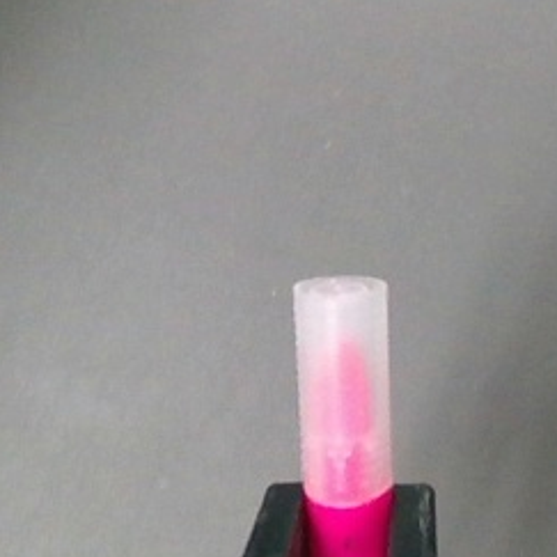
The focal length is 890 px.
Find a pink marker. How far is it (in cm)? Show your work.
Position in the image: (338, 310)
Endpoints: (307, 530), (387, 527)
Apparent size = √((387 − 307)² + (530 − 527)²) = 80 px
Actual size ≈ 1.3 cm
Depth = focal length × actual size ÷ apparent size = 890 × 1.3 ÷ 80 = 14.5 cm
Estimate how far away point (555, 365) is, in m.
0.45
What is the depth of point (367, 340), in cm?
14.1
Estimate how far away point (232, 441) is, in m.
0.42
